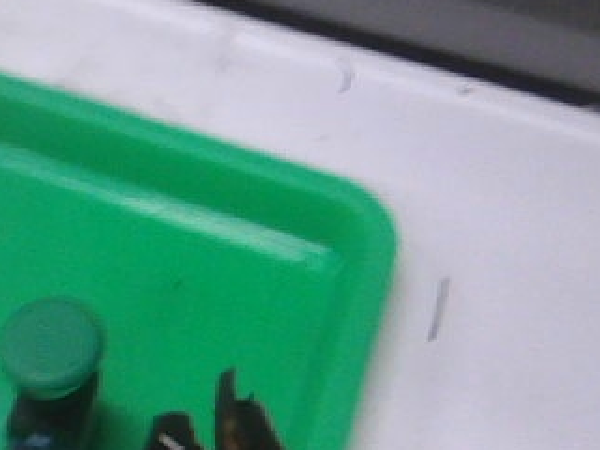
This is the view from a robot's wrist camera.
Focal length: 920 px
The distance separating the surface at x=427, y=437 and the surface at x=494, y=281 is roughly 10 cm.
Of the surface at x=227, y=432 and the surface at x=204, y=213, the more remote from the camera is the surface at x=204, y=213.
The surface at x=554, y=331 has a depth from the camera of 46 cm.
